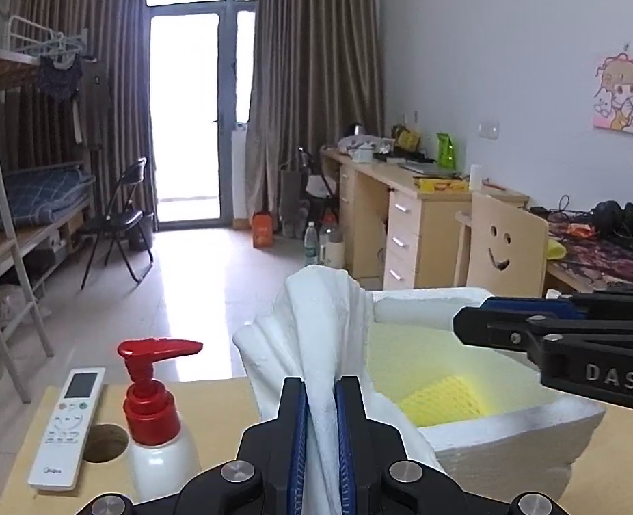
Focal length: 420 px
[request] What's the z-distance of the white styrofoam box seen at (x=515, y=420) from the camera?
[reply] 18cm
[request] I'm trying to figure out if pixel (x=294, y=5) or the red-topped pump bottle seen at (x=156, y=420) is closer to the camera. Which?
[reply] the red-topped pump bottle seen at (x=156, y=420)
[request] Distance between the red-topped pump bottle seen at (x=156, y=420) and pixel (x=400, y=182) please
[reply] 184cm
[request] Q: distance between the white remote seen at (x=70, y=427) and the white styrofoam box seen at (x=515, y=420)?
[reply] 39cm
